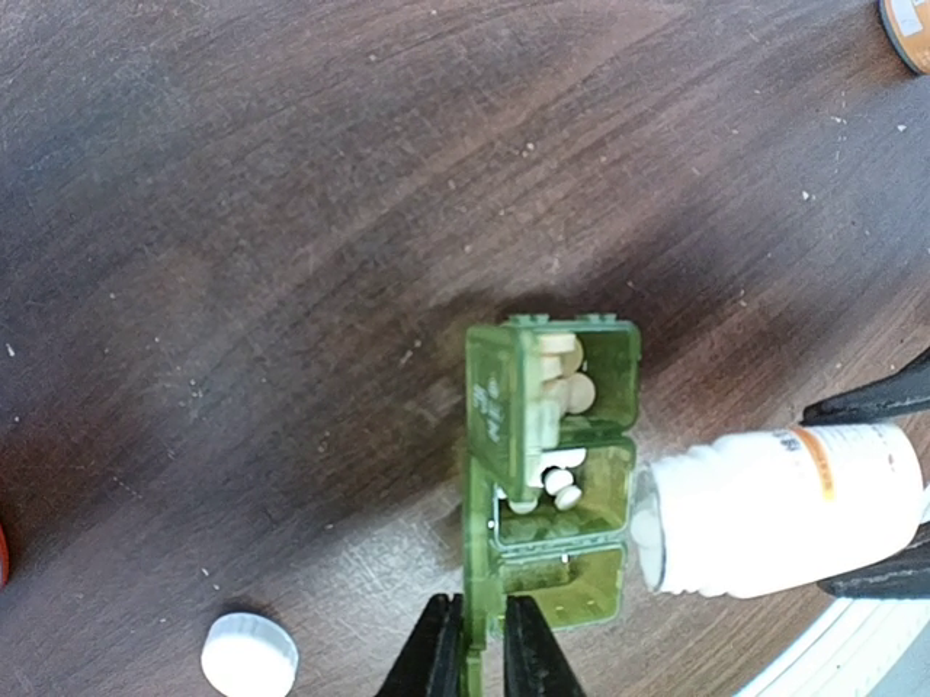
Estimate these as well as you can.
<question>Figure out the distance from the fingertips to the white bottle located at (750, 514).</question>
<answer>0.06 meters, roughly.</answer>
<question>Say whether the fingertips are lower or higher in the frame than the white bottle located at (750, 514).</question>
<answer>In the frame, the fingertips appear lower than the white bottle located at (750, 514).</answer>
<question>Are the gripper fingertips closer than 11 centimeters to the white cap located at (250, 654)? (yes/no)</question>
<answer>Yes.</answer>
